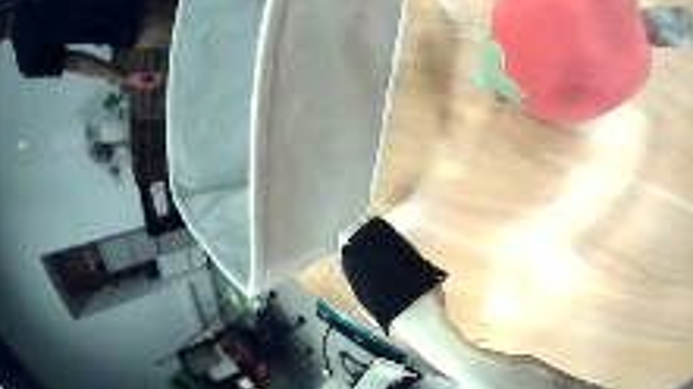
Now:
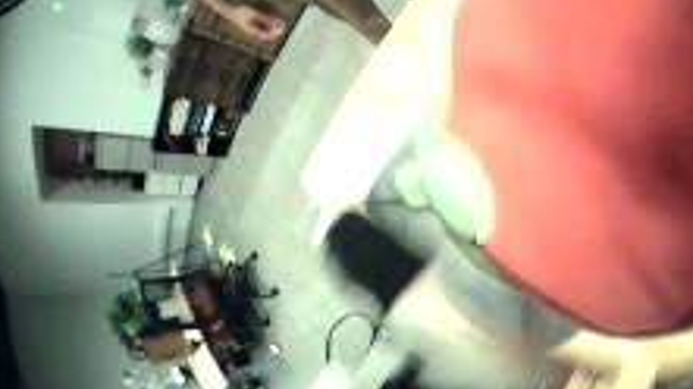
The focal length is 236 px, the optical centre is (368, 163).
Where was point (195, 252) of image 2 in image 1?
[227, 312]
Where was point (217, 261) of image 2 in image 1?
[248, 315]
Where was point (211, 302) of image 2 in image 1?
[249, 350]
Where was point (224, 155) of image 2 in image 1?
hidden
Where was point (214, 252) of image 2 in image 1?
[244, 307]
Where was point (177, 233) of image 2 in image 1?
[205, 303]
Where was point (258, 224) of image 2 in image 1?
hidden
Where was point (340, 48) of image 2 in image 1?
hidden
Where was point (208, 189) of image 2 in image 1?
hidden
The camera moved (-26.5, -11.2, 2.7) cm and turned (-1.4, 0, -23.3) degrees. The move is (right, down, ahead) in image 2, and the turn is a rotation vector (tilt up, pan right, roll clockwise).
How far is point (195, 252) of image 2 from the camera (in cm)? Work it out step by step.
Same point in image 1: (227, 312)
Lens distortion: too large to triangulate
Estimated depth ≈ 274.8 cm
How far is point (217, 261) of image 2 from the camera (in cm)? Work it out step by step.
Same point in image 1: (248, 315)
Lens distortion: too large to triangulate
Estimated depth ≈ 233.1 cm
